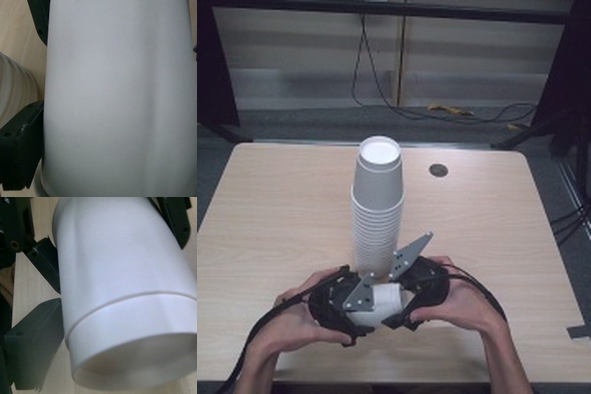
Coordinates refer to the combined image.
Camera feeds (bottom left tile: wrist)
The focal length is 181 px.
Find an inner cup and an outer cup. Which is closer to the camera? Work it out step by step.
Inner cup: pixel (106, 251), depth ≈ 7.6 cm
Outer cup: pixel (135, 342), depth ≈ 5.2 cm
Compare the depths: 5.2 < 7.6
Closer to the camera: outer cup
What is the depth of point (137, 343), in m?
0.053
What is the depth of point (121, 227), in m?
0.081
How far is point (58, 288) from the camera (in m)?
0.118
